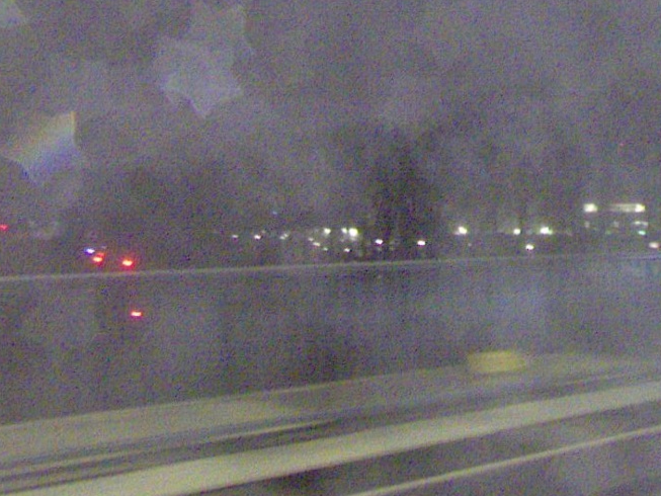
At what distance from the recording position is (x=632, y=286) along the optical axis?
7410 millimetres

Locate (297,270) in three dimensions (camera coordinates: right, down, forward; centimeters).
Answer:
(-18, 12, 583)

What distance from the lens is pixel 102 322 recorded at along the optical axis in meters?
5.30

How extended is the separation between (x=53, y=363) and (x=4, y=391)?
12.1m

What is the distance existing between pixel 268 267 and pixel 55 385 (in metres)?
62.7

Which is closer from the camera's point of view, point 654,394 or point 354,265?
point 354,265

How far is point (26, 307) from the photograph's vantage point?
16.5 feet

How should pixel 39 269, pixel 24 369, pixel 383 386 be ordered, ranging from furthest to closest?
pixel 24 369
pixel 383 386
pixel 39 269

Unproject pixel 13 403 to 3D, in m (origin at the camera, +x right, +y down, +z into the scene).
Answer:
(-17.16, 8.16, 58.84)

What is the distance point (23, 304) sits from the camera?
196 inches

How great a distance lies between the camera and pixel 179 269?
543 cm

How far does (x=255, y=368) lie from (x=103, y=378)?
9758 mm

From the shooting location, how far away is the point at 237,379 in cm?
6661

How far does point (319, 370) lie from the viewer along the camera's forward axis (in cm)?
6870

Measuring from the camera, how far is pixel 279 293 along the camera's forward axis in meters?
5.82

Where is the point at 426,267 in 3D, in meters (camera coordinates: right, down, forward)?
(0.62, 0.12, 6.37)

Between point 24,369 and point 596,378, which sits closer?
point 596,378

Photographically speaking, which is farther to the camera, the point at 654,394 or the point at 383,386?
the point at 383,386

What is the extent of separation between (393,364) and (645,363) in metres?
17.6

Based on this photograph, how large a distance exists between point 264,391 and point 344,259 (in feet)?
186

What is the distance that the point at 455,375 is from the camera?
6687 centimetres

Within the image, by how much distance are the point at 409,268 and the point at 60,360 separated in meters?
73.6

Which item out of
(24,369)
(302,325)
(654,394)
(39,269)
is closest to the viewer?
(39,269)
